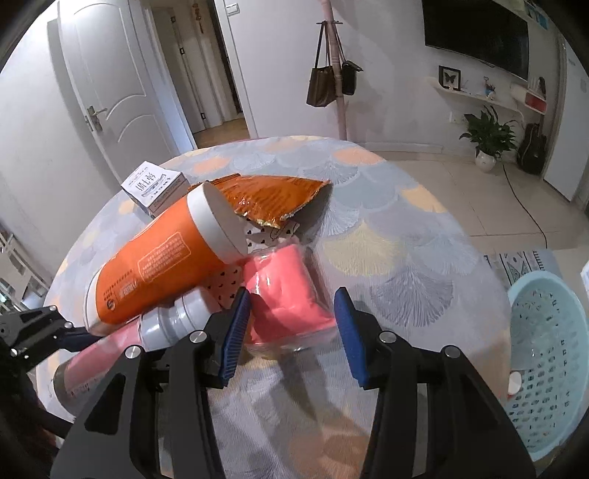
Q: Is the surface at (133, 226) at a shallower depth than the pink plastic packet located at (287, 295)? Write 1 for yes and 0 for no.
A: 0
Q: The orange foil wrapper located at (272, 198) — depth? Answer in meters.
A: It's 0.172 meters away.
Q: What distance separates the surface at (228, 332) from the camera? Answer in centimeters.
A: Roughly 7.5 centimeters from the viewpoint.
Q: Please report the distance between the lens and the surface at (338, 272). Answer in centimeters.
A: Looks like 14.8 centimeters.
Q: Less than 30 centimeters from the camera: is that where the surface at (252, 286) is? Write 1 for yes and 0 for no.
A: 1
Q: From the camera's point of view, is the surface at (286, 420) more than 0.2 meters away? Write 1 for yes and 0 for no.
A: 0
